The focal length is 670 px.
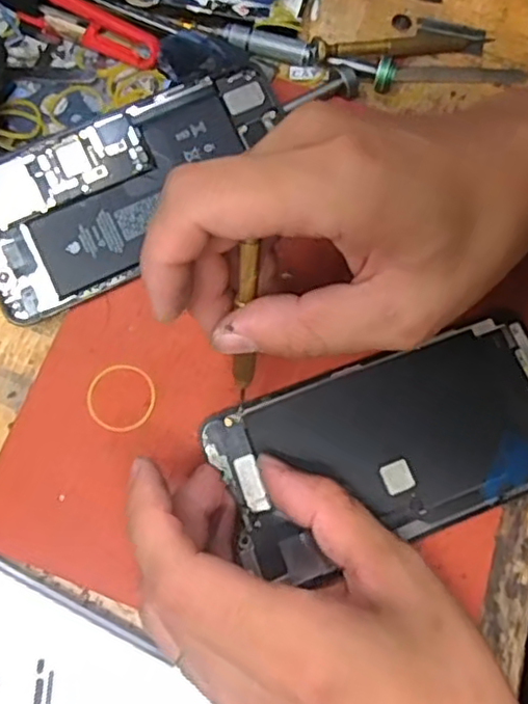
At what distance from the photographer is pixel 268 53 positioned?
1.115ft

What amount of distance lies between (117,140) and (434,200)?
0.558ft

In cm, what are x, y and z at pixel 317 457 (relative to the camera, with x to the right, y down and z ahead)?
(2.2, 4.3, 29.8)

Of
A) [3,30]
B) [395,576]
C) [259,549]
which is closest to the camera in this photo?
[395,576]

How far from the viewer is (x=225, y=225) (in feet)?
0.61

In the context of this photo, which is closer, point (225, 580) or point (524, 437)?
point (225, 580)

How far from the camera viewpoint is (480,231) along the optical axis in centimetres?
20.6

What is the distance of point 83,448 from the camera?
0.956 feet

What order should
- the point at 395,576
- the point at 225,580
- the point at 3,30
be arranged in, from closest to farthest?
the point at 225,580 → the point at 395,576 → the point at 3,30

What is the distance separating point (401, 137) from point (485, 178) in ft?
0.10

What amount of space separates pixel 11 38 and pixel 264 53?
135 mm

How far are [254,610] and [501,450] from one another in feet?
0.47

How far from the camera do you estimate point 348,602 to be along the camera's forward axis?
23.0 cm

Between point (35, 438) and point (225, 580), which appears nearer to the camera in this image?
point (225, 580)

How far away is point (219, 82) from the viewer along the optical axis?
12.29 inches

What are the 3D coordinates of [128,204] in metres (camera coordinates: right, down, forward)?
(-0.063, -0.069, 0.304)

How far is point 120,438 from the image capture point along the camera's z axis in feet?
0.96

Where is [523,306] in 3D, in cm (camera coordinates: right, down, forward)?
(12.2, -2.3, 32.2)

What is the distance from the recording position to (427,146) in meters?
0.20

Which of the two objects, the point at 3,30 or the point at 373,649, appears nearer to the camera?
the point at 373,649

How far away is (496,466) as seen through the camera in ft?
0.98

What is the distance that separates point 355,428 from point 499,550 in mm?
75

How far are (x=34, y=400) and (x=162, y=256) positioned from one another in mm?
136
